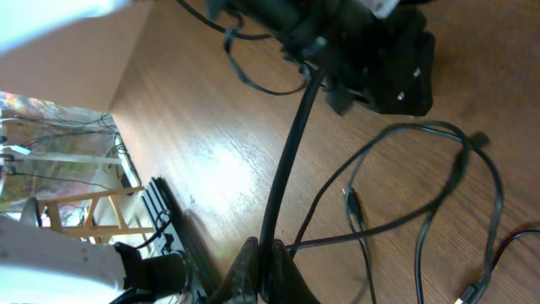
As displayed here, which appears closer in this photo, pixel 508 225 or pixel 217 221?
pixel 508 225

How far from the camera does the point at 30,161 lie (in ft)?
6.539

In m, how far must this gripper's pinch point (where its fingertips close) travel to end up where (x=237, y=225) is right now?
0.340

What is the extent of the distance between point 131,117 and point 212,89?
0.307 metres

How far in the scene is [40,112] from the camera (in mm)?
2139

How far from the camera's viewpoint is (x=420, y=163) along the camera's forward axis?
0.277m

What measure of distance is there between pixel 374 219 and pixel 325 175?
76 millimetres

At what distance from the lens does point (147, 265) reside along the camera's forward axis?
0.394m

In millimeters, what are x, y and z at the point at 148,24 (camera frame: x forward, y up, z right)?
(681, 316, -297)

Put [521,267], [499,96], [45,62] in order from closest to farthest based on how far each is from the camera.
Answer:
[521,267], [499,96], [45,62]

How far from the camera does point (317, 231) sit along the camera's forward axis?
339 millimetres

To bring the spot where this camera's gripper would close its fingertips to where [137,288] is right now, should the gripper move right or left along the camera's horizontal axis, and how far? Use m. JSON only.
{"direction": "left", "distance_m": 0.163}

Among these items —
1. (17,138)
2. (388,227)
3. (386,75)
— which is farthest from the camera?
(17,138)

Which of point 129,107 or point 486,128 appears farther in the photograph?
point 129,107

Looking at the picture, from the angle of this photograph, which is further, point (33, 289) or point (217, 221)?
point (217, 221)

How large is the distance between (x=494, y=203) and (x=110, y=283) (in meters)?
0.395

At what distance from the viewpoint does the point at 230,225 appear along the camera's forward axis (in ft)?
1.415

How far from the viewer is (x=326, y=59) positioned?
19.8 centimetres

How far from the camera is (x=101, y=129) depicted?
2.448 metres

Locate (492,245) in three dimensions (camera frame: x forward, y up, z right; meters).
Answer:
(0.236, -0.082, 0.196)

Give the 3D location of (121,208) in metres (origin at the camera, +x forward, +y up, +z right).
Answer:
(2.186, -0.457, -1.176)

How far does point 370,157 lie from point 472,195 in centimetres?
9.9

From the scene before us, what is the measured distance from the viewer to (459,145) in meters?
0.258

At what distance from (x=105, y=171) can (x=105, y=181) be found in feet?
0.338

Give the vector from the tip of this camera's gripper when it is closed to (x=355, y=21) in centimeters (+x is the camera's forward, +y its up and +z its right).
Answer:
(8.8, 12.2, 5.9)

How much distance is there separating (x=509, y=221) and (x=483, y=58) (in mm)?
148

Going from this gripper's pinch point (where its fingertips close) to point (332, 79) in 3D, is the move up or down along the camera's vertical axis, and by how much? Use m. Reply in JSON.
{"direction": "up", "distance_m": 0.091}
